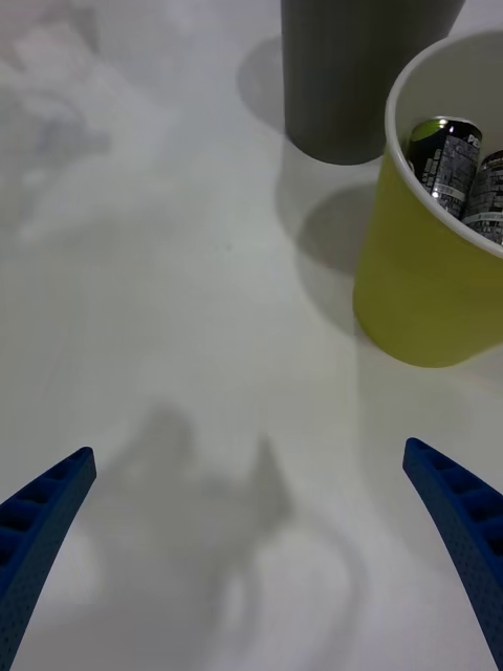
camera-to-green bin at 420,305 distance: 0.32 m
pixel 222,128 depth: 0.56 m
line length the green bin at 420,305 to pixel 222,128: 0.39 m
pixel 93,368 camera depth: 0.43 m
depth at pixel 156,324: 0.45 m
pixel 442,158 distance from viewpoint: 0.30 m
